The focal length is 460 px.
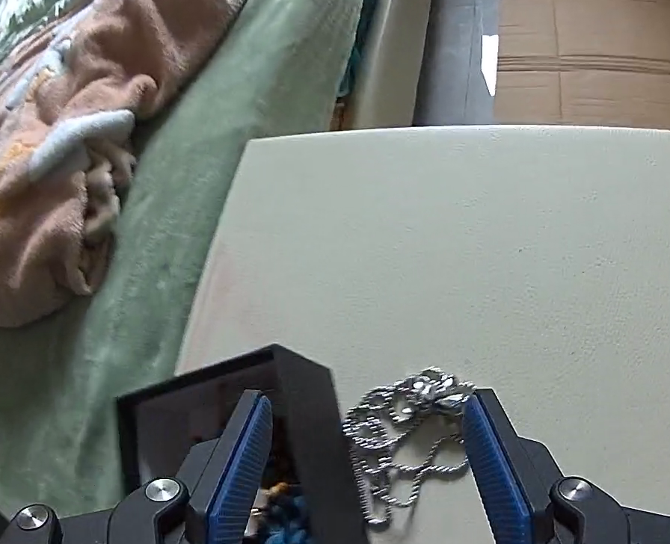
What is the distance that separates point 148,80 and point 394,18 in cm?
41.4

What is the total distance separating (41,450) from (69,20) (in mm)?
732

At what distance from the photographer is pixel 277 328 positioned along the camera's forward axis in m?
0.260

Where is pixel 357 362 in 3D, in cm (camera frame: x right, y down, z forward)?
(1.2, 4.6, 23.4)

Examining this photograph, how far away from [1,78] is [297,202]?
84.2 cm

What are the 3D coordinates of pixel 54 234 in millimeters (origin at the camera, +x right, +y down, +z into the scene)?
(-225, -31, 318)

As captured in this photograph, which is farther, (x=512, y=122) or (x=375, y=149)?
(x=512, y=122)

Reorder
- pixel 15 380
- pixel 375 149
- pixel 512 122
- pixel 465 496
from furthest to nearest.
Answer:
pixel 512 122
pixel 15 380
pixel 375 149
pixel 465 496

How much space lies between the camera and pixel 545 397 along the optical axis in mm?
189

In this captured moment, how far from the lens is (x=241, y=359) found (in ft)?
0.635

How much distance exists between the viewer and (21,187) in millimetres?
325

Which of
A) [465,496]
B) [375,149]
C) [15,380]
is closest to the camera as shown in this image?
[465,496]

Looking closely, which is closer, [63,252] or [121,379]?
[121,379]

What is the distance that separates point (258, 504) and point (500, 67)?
2.917ft

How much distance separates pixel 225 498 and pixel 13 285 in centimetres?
35.6

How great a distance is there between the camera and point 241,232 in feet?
0.982

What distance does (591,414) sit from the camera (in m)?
0.176

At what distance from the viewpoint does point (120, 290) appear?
330mm

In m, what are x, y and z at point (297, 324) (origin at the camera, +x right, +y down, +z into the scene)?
(-0.021, 0.029, 0.256)

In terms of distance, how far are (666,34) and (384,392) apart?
3.210 feet

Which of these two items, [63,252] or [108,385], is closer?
[108,385]

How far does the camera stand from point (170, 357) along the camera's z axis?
29.3 cm

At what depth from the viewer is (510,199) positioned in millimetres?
231
